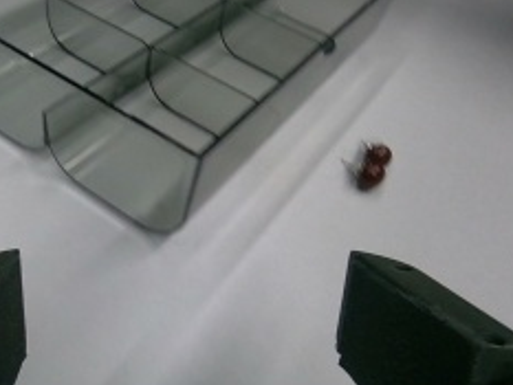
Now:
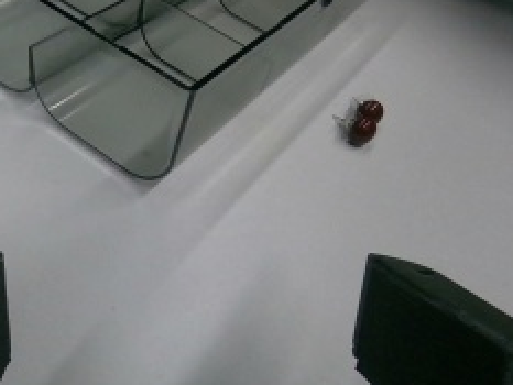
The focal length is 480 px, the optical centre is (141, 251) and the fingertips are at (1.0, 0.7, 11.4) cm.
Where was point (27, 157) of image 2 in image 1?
[43, 215]
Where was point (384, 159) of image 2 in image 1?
[393, 203]
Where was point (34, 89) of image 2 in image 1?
[48, 148]
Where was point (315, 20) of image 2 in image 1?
[319, 69]
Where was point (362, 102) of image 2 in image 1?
[370, 146]
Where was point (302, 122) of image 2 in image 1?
[310, 166]
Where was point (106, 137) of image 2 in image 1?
[119, 195]
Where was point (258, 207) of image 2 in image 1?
[269, 259]
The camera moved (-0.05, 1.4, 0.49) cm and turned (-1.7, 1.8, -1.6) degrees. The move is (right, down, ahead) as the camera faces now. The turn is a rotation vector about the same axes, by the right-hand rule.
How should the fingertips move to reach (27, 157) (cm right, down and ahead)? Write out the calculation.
Same point in image 1: (43, 215)
Lens distortion: small
With the camera's turn undone = (43, 215) rotated by (1.7, -1.8, 1.6) degrees = (28, 197)
Shift in y = 197 − 157 = 40 px
Pixels from centre = 197 − 251 = -54 px
Depth = (focal length × move down − pixels from centre × move ahead) / shift = (480 × 1.4 − (-54) × 0.49) / 40 = (672 − (-26.46)) / 40 = 698.46 / 40 = 17.5 cm
Right of the camera = (x − centre x) × depth / focal length = (27 − 141) × 17.5 / 480 = -4.2 cm
Down from the camera = (y − centre y) × depth / focal length = (157 − 251) × 17.5 / 480 = -3.4 cm
Offset = (right, down, depth) − fingertips = (-4.2, -3.4, 17.5) − (1.0, 0.7, 11.4) = (-5.2, -4.1, 6.1) cm
Between the fingers? no
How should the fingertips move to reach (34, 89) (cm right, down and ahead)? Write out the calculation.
Same point in image 1: (48, 148)
Lens distortion: small
With the camera's turn undone = (48, 148) rotated by (1.7, -1.8, 1.6) degrees = (35, 129)
Shift in y = 129 − 89 = 40 px
Pixels from centre = 129 − 251 = -122 px
Depth = (focal length × move down − pixels from centre × move ahead) / shift = (480 × 1.4 − (-122) × 0.49) / 40 = (672 − (-59.78)) / 40 = 731.78 / 40 = 18.3 cm
Right of the camera = (x − centre x) × depth / focal length = (34 − 141) × 18.3 / 480 = -4.1 cm
Down from the camera = (y − centre y) × depth / focal length = (89 − 251) × 18.3 / 480 = -6.2 cm
Offset = (right, down, depth) − fingertips = (-4.1, -6.2, 18.3) − (1.0, 0.7, 11.4) = (-5.1, -6.9, 6.9) cm
Between the fingers? no
